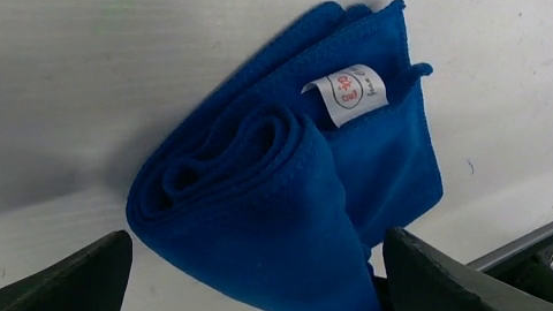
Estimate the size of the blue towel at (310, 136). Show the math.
Physical size: about 12.8 cm
Opposite edges: (236, 299), (369, 10)
Size in pixels = sqrt((369 - 236)^2 + (299 - 10)^2) = 318 px
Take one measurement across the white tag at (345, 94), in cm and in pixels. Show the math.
Physical size: about 2.0 cm
Opposite edges: (336, 73), (356, 116)
Size in pixels = sqrt((356 - 336)^2 + (116 - 73)^2) = 47 px
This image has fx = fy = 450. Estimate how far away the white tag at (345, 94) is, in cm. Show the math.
Depth = focal length * physical size / size in pixels = 450 * 2.0 / 47 = 19.1 cm
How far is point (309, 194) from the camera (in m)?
0.154
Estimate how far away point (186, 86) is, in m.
0.164
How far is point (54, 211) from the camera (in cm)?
16.0
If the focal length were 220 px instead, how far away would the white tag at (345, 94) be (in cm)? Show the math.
Depth = focal length * physical size / size in pixels = 220 * 2.0 / 47 = 9.4 cm
